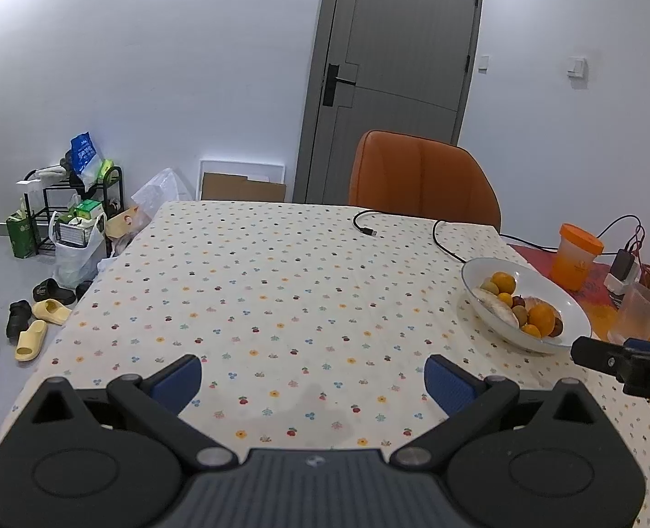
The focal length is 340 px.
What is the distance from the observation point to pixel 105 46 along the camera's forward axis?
1.270 metres

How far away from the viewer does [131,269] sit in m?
0.371

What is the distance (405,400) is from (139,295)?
29.1 cm

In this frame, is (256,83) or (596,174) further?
(256,83)

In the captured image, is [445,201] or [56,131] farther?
[56,131]

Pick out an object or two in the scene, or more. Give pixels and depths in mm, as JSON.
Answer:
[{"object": "bowl", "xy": [551, 291], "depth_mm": 441}]

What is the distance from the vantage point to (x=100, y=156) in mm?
1562

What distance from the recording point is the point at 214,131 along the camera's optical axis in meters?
1.633

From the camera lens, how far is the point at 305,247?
49.5 cm

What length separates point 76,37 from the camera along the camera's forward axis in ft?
3.892

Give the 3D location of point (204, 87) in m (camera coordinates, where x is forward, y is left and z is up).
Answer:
(1.510, 0.613, 0.920)

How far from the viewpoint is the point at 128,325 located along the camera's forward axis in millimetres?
290

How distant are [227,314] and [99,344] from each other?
13.5 centimetres

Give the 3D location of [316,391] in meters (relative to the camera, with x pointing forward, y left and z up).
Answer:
(0.267, 0.007, -0.105)

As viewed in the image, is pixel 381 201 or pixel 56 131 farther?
pixel 56 131

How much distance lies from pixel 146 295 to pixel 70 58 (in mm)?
1953

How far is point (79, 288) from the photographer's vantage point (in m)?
1.385

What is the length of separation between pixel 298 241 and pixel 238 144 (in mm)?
1391
